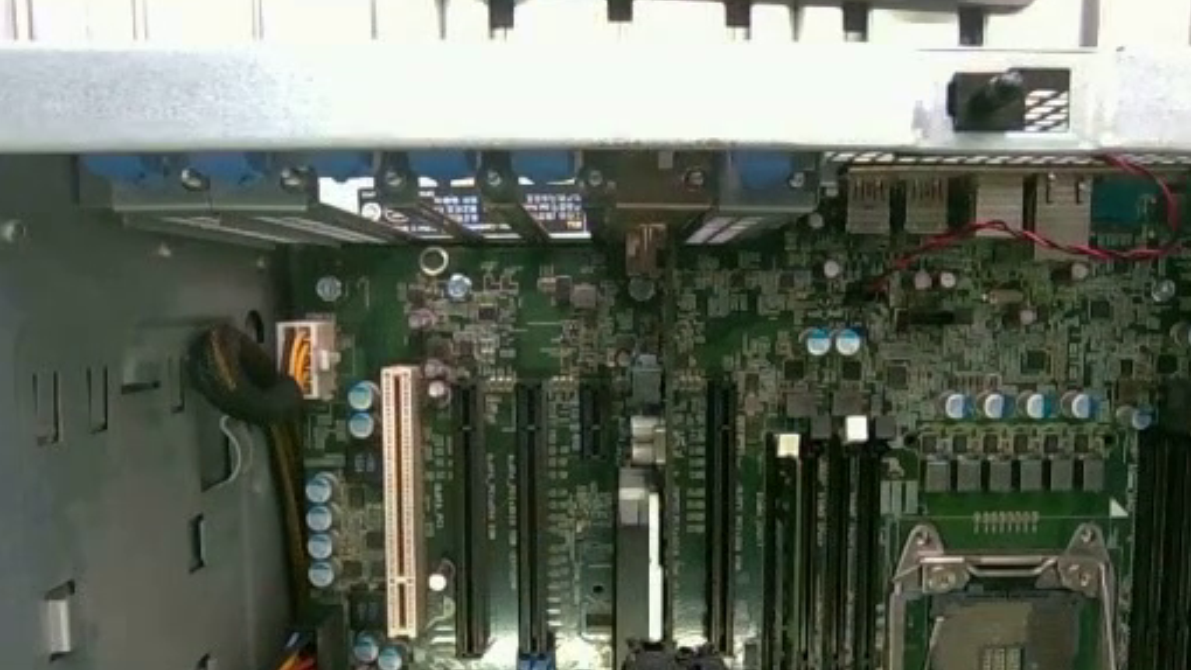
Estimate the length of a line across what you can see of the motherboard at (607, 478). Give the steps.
Real size: about 27.8 cm
Edge pixels: (306, 470), (1144, 493)
Size in the image = sqrt((1144 - 306)^2 + (493 - 470)^2) = 838 px
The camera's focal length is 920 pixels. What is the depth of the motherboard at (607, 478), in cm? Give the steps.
Distance from the camera = focal length * real size / size in the image = 920 * 27.8 / 838 = 30.5 cm
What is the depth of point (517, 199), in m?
0.190
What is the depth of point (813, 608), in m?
0.304
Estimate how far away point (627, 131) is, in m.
0.145
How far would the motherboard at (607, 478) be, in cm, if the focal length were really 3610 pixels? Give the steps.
Distance from the camera = focal length * real size / size in the image = 3610 * 27.8 / 838 = 119.8 cm
